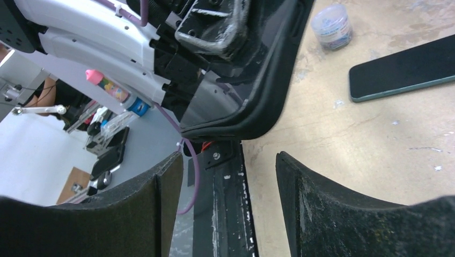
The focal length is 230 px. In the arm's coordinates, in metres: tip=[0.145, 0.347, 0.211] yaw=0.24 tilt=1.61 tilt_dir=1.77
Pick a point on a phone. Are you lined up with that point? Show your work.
Phone: pixel (417, 68)
Where the gripper would land if lowered straight down: (331, 236)
Offset right in the picture ~ 0.171 m
Offset up in the picture ~ 0.175 m
Picture right, in the arm's axes = (cos(yaw), sin(yaw)) = (cos(0.24), sin(0.24)) = (0.971, 0.238)
Picture up, in the arm's axes = (-sin(yaw), cos(yaw)) = (-0.238, 0.971)
Move = offset right * picture right + offset up * picture up = 0.171 * (0.971, 0.238) + 0.175 * (-0.238, 0.971) = (0.124, 0.211) m
Goal = tip + move = (0.145, 0.347) + (0.124, 0.211) = (0.269, 0.558) m
Length of the move = sqrt(0.124**2 + 0.211**2) = 0.245 m
Lined up (within 0.02 m)? 0.245 >= 0.02, so no
